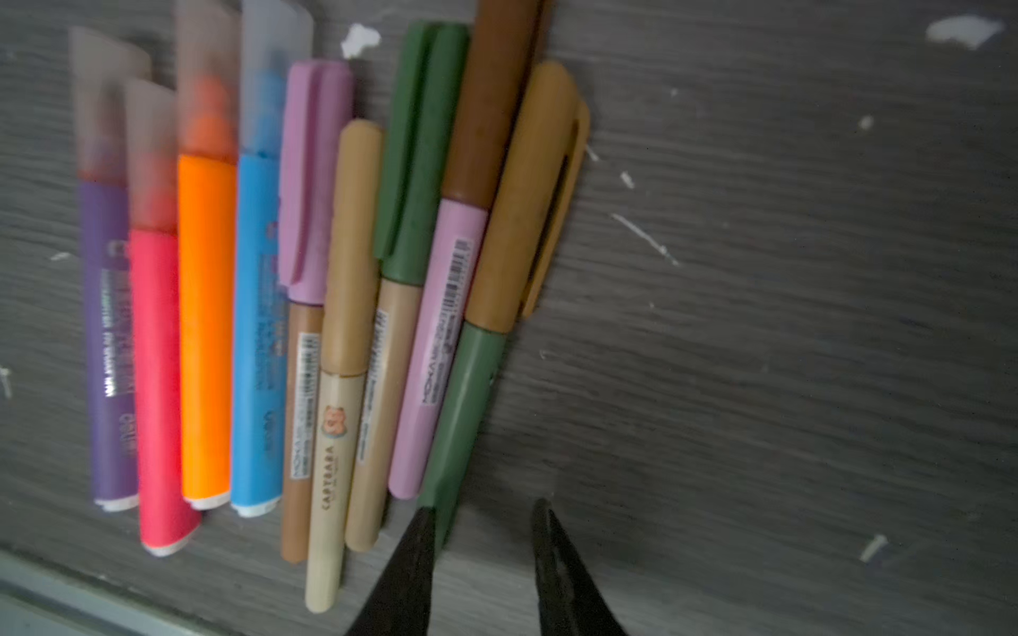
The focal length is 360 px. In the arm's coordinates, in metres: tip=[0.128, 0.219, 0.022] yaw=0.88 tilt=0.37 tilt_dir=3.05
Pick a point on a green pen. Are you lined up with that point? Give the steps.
Green pen: pixel (463, 419)
Going straight down, the gripper lands at: (495, 489)
Gap right in the image ≈ -0.008 m
Gap up in the image ≈ 0.025 m
Image right, in the arm's axes = (cos(yaw), sin(yaw)) = (cos(0.88), sin(0.88)) = (0.637, 0.771)
Image up, in the arm's axes = (-sin(yaw), cos(yaw)) = (-0.771, 0.637)
Move = gap right × image right + gap up × image up = -0.008 × (0.637, 0.771) + 0.025 × (-0.771, 0.637) = (-0.024, 0.010) m
New position = tip + move = (0.128, 0.219) + (-0.024, 0.010) = (0.104, 0.229) m
Length of the move = √((-0.024)² + 0.010²) = 0.026 m
Lined up (within 0.02 m)? 0.026 ≥ 0.02, so no
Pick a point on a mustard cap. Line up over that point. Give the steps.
Mustard cap: pixel (524, 192)
Going straight down, the gripper lands at: (495, 489)
Gap right in the image ≈ 0.008 m
Gap up in the image ≈ 0.079 m
Image right, in the arm's axes = (cos(yaw), sin(yaw)) = (cos(0.88), sin(0.88)) = (0.637, 0.771)
Image up, in the arm's axes = (-sin(yaw), cos(yaw)) = (-0.771, 0.637)
Move = gap right × image right + gap up × image up = 0.008 × (0.637, 0.771) + 0.079 × (-0.771, 0.637) = (-0.056, 0.056) m
New position = tip + move = (0.128, 0.219) + (-0.056, 0.056) = (0.072, 0.275) m
Length of the move = √((-0.056)² + 0.056²) = 0.079 m
Lined up to begin with (within 0.02 m)? 0.079 ≥ 0.02, so no
